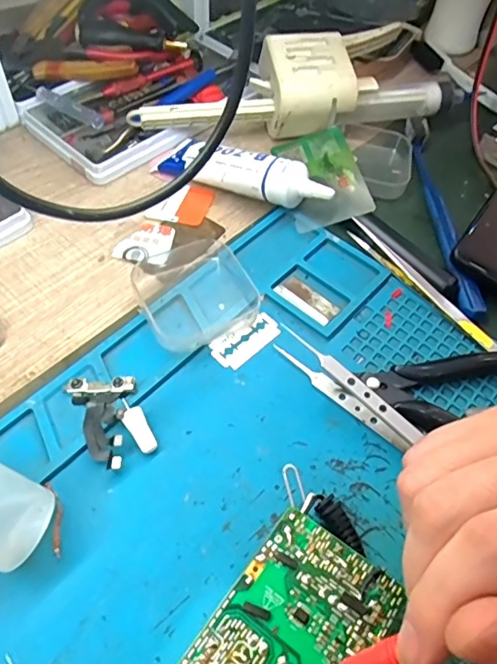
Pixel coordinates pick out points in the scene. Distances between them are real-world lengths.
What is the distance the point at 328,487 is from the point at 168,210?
214mm

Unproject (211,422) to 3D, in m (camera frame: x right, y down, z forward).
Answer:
(-0.019, 0.047, 0.272)

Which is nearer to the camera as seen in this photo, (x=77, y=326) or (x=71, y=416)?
(x=71, y=416)

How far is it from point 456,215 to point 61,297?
27.9cm

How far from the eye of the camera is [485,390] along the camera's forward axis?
11.52 inches

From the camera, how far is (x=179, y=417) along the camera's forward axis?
27.2 cm

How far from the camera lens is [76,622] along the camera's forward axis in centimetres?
21.7

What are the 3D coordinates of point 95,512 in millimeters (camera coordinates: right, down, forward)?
(-70, 83, 243)

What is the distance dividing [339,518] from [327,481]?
2.4cm

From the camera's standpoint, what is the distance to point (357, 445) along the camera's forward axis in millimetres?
269

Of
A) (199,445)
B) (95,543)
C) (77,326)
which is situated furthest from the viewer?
(77,326)

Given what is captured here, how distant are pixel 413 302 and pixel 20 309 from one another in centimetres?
23.6

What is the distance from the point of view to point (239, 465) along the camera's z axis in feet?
0.853

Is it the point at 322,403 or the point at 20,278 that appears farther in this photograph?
the point at 20,278

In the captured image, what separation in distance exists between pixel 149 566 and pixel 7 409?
110 millimetres

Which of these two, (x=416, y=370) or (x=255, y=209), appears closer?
(x=416, y=370)

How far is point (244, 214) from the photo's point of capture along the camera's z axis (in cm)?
36.6

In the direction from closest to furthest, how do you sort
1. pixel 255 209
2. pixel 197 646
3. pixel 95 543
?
1. pixel 197 646
2. pixel 95 543
3. pixel 255 209

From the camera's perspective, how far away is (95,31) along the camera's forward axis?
0.423m

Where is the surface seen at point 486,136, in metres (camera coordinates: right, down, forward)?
(0.183, -0.150, 0.406)

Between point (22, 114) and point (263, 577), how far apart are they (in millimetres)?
366

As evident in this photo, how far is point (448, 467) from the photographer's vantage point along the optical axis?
0.578 ft

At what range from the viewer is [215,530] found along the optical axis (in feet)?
0.793
